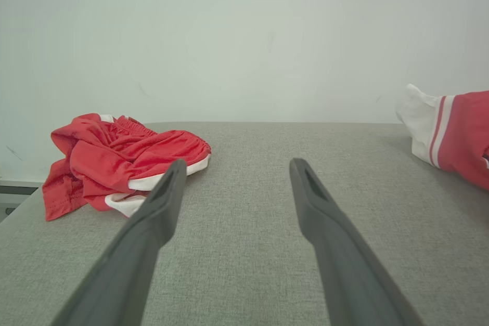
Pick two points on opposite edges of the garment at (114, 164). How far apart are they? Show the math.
Physical size: about 19.4 cm
Endpoints: (50, 168), (208, 160)
Size in the image = sqrt((208 - 50)^2 + (168 - 160)^2) = 158 px
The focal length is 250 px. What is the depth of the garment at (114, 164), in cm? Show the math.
Depth = focal length * physical size / size in the image = 250 * 19.4 / 158 = 30.7 cm
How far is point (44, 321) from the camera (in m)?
0.19
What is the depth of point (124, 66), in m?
0.62
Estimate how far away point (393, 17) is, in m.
0.53
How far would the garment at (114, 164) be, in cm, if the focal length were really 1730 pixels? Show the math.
Depth = focal length * physical size / size in the image = 1730 * 19.4 / 158 = 212.4 cm
